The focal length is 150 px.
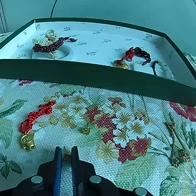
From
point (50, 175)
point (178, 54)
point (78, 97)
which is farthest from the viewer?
point (178, 54)

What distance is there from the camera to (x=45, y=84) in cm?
18.7

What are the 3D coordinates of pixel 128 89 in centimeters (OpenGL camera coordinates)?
(4.0, 1.2, -18.8)

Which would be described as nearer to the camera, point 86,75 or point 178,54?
point 86,75

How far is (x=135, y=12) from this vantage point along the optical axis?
13.48 inches

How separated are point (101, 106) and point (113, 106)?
1.4cm

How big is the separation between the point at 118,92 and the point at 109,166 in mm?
100

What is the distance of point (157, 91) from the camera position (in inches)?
7.27

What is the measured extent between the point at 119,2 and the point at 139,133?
33.9cm

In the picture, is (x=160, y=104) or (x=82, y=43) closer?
(x=160, y=104)

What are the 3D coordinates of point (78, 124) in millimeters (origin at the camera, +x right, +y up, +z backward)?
(-20, -28, -148)

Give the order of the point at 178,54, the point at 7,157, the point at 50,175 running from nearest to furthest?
the point at 50,175 → the point at 7,157 → the point at 178,54

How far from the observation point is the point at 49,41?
0.236 meters

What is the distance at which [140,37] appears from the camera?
333 mm

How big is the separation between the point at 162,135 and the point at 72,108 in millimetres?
109

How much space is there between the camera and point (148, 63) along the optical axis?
25.8 cm

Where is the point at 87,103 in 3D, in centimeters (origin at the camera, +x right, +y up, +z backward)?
(-1.2, -0.7, -17.0)

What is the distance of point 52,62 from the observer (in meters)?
0.166

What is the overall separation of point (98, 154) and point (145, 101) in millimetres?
99

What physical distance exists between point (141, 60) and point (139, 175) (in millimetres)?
205

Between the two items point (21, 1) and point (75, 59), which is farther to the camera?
point (21, 1)

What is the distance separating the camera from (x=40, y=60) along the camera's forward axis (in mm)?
164

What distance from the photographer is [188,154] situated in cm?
13.8
